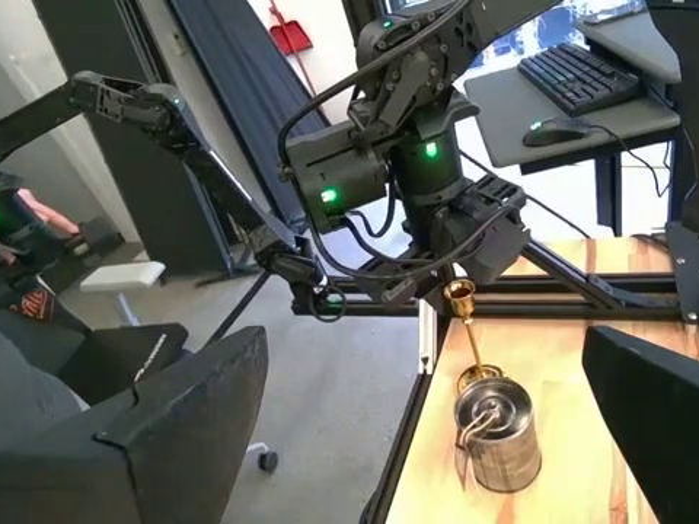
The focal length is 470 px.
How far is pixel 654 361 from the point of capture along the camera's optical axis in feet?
0.260

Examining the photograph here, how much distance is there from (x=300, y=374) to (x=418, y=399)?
1.427 meters

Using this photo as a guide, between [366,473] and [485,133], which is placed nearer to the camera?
[485,133]

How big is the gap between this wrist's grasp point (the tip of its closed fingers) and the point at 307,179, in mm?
277

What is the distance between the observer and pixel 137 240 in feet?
12.295

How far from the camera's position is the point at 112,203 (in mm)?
3597

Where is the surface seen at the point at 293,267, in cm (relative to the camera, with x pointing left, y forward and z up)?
(8.7, 76.4, -0.8)

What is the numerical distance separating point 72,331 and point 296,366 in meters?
0.844

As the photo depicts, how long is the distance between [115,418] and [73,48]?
2.998 m

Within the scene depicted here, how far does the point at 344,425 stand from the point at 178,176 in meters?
1.800

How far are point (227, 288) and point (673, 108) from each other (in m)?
2.505

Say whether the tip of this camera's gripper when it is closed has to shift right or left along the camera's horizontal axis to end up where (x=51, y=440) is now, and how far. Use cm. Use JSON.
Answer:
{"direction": "left", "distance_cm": 5.8}

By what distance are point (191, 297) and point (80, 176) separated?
4.709 feet

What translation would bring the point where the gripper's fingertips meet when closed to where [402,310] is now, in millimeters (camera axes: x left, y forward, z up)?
(-65, 632, -58)

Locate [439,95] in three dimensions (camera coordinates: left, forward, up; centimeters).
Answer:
(-6.8, 35.0, 12.5)

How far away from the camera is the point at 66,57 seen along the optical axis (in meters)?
2.545

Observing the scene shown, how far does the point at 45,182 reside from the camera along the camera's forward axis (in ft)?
11.241

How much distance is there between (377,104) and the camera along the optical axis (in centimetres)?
35.3

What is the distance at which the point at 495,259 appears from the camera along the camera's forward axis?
38.1cm

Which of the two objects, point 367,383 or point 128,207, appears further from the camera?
point 128,207

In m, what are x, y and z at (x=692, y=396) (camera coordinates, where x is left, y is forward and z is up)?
(-0.054, 0.070, -0.021)

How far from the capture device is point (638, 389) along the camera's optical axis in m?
0.083

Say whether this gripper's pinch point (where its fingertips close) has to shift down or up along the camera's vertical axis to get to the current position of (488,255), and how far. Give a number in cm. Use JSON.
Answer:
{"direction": "up", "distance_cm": 2.4}

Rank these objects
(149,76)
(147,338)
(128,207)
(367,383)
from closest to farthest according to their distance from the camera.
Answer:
(147,338), (367,383), (149,76), (128,207)

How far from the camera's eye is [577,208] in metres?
2.031

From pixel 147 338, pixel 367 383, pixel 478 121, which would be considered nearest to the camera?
pixel 478 121

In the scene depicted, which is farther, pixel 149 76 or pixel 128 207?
pixel 128 207
